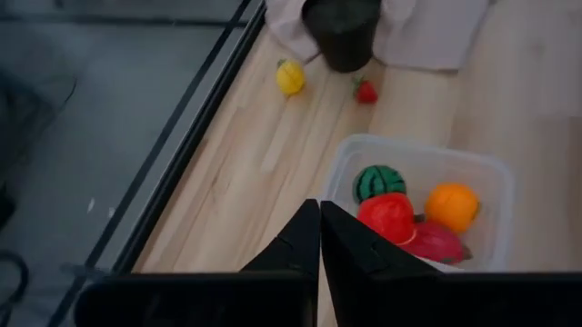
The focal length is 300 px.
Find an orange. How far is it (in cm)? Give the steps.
Pixel: (451, 207)
Opposite edges: (443, 225), (462, 184)
Apparent span = √((462 − 443)² + (225 − 184)²) = 45 px
Actual span ≈ 4.9 cm
Distance = focal length × actual span / apparent span = 300 × 4.9 / 45 = 32.7 cm
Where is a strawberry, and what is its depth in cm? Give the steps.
Pixel: (365, 92)
Opposite edges: (365, 80), (365, 103)
Apparent span = 103 − 80 = 23 px
Actual span ≈ 3.4 cm
Distance = focal length × actual span / apparent span = 300 × 3.4 / 23 = 44.3 cm
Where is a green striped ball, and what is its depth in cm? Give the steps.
Pixel: (378, 181)
Opposite edges: (352, 187), (401, 177)
Apparent span = √((401 − 352)² + (187 − 177)²) = 50 px
Actual span ≈ 5.7 cm
Distance = focal length × actual span / apparent span = 300 × 5.7 / 50 = 34.2 cm
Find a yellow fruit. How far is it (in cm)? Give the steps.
Pixel: (289, 71)
Opposite edges: (290, 61), (290, 94)
Apparent span = 94 − 61 = 33 px
Actual span ≈ 5.4 cm
Distance = focal length × actual span / apparent span = 300 × 5.4 / 33 = 49.1 cm
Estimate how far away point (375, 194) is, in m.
0.33
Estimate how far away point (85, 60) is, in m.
2.34
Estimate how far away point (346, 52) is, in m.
0.44
